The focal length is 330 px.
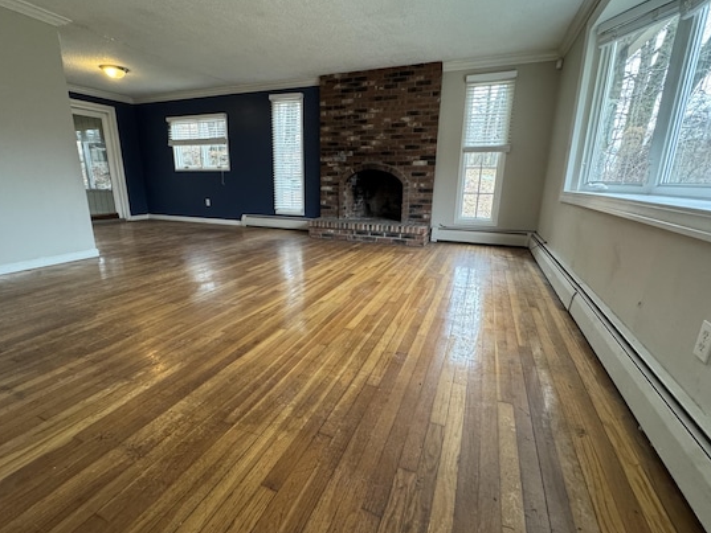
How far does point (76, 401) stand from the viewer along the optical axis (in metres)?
1.36

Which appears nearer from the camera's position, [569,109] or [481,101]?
[569,109]

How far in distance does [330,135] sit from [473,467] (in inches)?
203

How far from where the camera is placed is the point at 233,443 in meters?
1.17

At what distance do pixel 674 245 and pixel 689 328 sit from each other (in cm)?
36

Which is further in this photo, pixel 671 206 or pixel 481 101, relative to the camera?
pixel 481 101

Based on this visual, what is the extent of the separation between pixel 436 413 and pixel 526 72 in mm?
4705

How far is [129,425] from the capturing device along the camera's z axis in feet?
4.07

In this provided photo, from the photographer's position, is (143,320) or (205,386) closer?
(205,386)

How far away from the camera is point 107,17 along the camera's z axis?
3.26 metres

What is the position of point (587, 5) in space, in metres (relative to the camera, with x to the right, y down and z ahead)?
(2.03, -2.31, 3.01)

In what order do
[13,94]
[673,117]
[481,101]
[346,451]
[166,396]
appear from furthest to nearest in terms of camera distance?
[481,101]
[13,94]
[673,117]
[166,396]
[346,451]

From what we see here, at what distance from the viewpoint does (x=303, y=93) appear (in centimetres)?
547

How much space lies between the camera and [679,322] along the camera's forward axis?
1324 mm

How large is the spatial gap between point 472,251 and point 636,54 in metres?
2.48

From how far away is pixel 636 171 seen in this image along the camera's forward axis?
90.2 inches

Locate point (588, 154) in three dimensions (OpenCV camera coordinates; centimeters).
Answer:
(209, -102, 308)

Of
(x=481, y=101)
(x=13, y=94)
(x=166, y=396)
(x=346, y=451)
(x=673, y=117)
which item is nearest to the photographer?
(x=346, y=451)

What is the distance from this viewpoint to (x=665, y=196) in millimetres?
1925

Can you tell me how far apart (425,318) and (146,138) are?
24.4 feet

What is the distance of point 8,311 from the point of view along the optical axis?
7.46ft

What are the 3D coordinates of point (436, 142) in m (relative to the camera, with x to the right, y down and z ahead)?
(1.16, -1.82, 4.88)

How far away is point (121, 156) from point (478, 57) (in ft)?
22.8
